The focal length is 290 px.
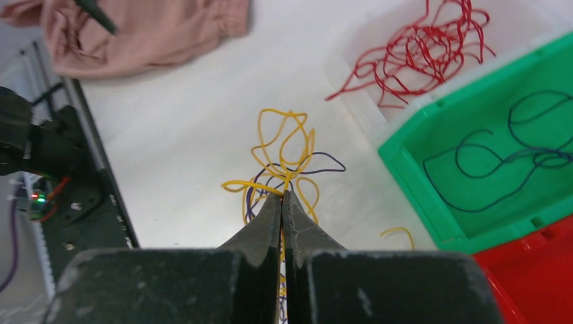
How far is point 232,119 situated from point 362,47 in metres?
0.19

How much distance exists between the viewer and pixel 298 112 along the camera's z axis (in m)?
0.37

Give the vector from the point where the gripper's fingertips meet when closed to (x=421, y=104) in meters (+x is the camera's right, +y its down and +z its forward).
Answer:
(0.121, -0.067, 0.104)

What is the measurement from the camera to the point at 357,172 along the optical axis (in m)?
0.33

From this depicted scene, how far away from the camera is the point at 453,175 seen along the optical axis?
29.5cm

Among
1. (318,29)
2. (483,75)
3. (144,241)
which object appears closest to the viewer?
(483,75)

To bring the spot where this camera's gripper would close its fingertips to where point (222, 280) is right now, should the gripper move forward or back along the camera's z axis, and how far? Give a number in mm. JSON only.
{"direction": "back", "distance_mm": 117}

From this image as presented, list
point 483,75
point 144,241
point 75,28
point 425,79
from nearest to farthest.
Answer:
1. point 483,75
2. point 425,79
3. point 144,241
4. point 75,28

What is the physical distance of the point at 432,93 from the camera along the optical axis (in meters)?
0.26

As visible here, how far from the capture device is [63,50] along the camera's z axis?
48.4cm

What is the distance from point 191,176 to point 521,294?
0.37 metres

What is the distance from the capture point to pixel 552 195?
264 millimetres

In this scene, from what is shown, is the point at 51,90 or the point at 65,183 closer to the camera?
the point at 65,183

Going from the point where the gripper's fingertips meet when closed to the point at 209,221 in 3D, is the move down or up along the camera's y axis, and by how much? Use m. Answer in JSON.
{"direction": "down", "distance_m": 0.055}

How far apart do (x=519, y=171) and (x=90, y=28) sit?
634 mm

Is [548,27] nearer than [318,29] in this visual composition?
Yes

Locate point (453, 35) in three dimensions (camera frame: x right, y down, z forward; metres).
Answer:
(0.181, -0.137, 0.310)

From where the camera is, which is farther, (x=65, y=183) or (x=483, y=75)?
(x=65, y=183)

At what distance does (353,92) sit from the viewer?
0.32 m

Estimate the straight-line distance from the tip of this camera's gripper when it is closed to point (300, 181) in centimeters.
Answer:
19.2

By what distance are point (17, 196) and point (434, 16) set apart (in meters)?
0.62

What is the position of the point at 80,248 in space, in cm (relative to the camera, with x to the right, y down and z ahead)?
(-26.9, 11.2, 38.1)

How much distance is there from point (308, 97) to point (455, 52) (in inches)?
6.64

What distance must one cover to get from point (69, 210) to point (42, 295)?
11.1 cm

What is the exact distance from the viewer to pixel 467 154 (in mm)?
297

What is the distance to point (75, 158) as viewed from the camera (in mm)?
414

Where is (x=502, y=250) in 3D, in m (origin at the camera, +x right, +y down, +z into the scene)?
(0.161, 0.065, 0.214)
